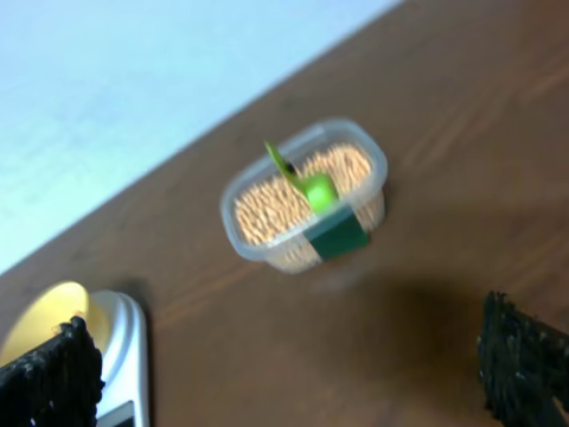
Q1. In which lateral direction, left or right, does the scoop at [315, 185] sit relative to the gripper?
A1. Right.

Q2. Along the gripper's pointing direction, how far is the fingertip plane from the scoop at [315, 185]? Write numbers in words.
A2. Twenty-seven centimetres.

